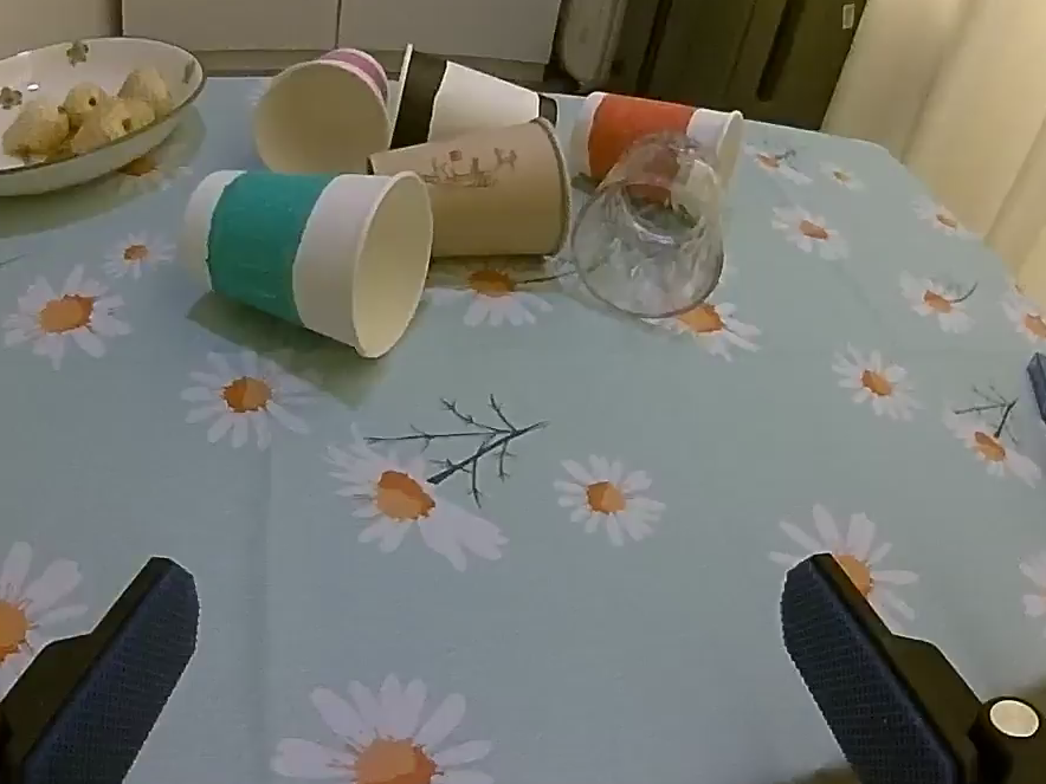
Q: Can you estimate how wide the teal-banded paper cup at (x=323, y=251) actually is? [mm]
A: About 59 mm.
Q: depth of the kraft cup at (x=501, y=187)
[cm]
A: 32.6 cm from the camera.
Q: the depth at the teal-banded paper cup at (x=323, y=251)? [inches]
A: Roughly 10.3 in.
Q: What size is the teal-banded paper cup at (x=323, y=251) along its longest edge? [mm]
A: around 108 mm
